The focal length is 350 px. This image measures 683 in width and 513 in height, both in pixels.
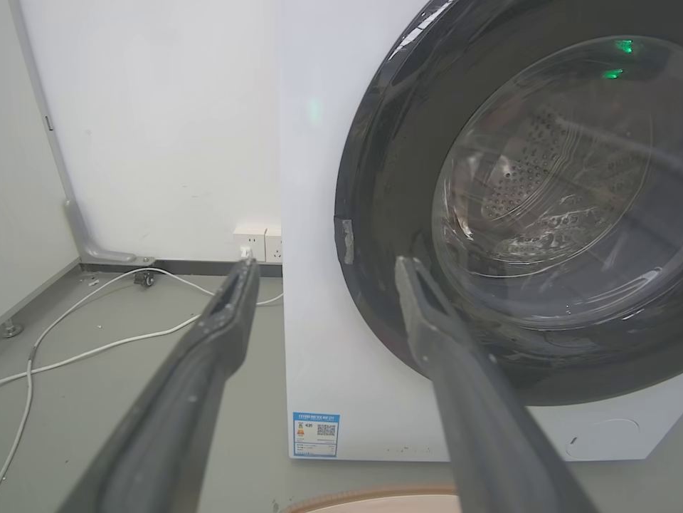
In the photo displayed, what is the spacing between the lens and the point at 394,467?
1.981ft

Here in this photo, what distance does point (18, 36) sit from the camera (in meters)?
0.721

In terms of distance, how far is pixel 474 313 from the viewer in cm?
41.0

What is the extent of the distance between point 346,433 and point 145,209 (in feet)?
2.792

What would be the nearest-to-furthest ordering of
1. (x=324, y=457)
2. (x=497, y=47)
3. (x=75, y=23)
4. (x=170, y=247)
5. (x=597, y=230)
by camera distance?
(x=497, y=47) < (x=597, y=230) < (x=324, y=457) < (x=75, y=23) < (x=170, y=247)

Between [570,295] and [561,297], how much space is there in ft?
0.034

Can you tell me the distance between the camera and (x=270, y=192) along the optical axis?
0.992 metres

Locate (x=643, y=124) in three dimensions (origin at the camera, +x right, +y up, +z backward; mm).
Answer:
(311, 136, -348)

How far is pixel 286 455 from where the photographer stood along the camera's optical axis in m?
0.622

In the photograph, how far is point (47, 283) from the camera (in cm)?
91.6

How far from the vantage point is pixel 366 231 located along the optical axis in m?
0.338

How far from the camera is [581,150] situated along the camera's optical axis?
14.92 inches

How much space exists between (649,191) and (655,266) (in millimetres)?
88

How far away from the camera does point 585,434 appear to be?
555mm

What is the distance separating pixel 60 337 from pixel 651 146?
47.18 inches

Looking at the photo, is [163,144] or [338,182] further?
[163,144]

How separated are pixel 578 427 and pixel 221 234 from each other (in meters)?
0.961

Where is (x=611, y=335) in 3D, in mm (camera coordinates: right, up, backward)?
(316, -92, -408)

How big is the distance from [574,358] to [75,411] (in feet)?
2.850

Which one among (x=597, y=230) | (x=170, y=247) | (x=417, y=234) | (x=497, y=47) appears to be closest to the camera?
(x=497, y=47)

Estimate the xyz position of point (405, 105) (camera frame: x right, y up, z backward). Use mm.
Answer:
(53, 125, -286)

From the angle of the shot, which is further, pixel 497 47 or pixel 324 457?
pixel 324 457

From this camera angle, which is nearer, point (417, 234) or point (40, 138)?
point (417, 234)
